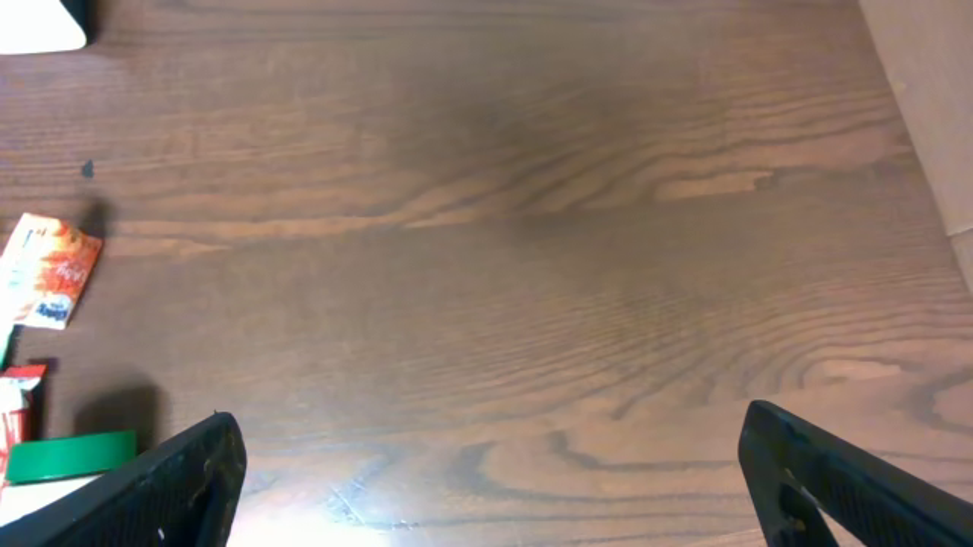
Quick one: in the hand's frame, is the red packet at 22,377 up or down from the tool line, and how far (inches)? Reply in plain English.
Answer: The up/down offset of the red packet at 22,377 from the tool axis, in the tool frame, is 5.7 in down.
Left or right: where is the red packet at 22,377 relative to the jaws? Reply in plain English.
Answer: To grasp the red packet at 22,377, the jaws have to slide left.
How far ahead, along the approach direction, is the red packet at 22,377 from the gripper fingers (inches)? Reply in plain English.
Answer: The approach depth from the fingertips to the red packet at 22,377 is about 8.4 in.
